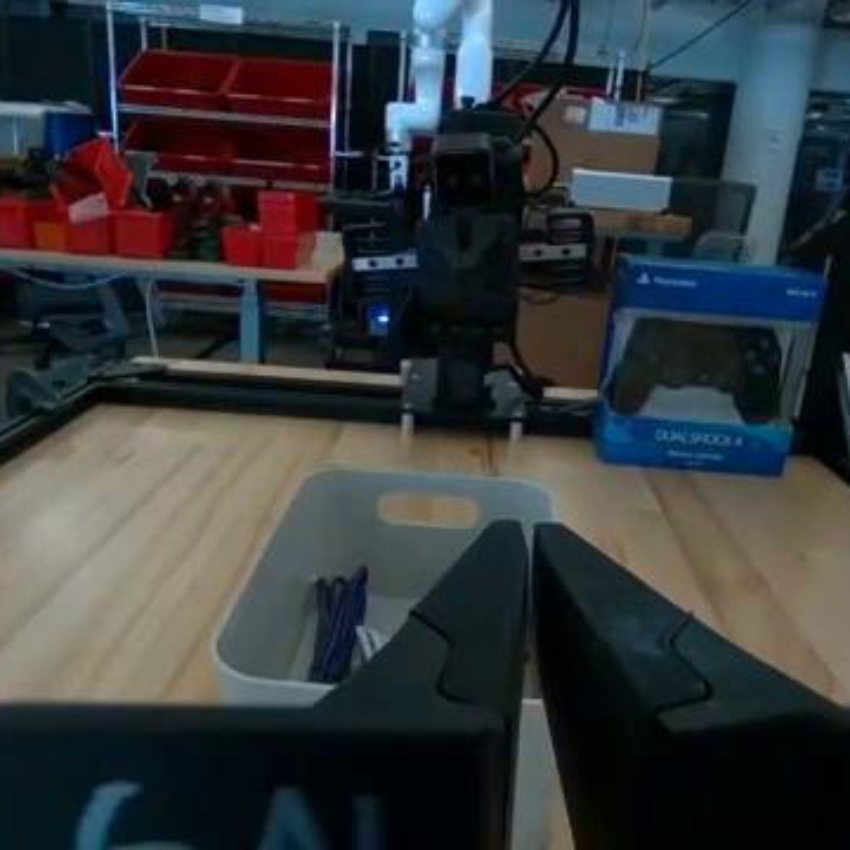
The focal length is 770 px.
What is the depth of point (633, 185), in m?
2.440
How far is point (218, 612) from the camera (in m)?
0.442
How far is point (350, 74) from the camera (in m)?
4.541
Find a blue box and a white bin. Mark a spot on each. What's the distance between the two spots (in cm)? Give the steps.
Blue box: pixel (714, 319), depth ≈ 68.7 cm
White bin: pixel (336, 534), depth ≈ 44.3 cm
Offset in the image plane ≈ 33.8 cm
Depth offset = 68.7 - 44.3 = 24.4 cm
Distance = √(offset in the image plane² + depth offset²) = √(33.8² + 24.4²) = 41.7 cm
